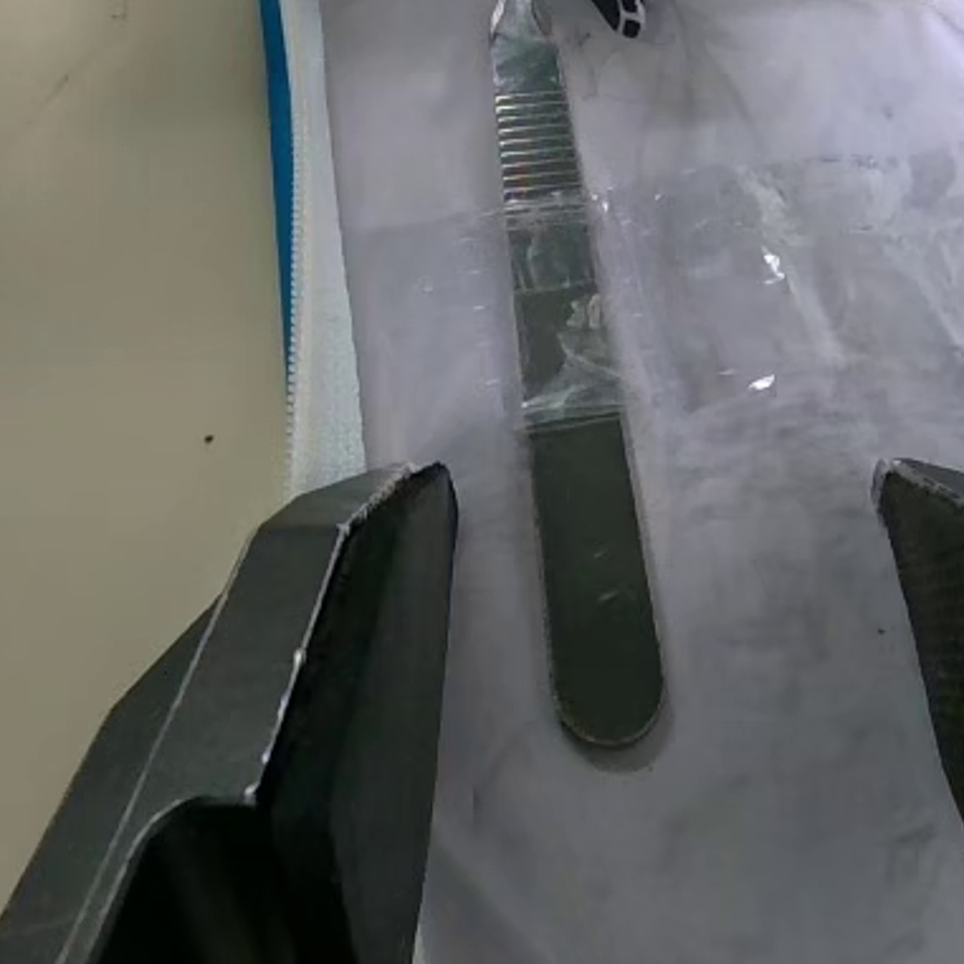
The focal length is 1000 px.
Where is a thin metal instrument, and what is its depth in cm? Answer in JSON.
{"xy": [595, 578], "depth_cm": 10.4}
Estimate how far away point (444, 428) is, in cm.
11.1
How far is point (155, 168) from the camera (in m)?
0.13
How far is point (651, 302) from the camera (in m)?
0.12
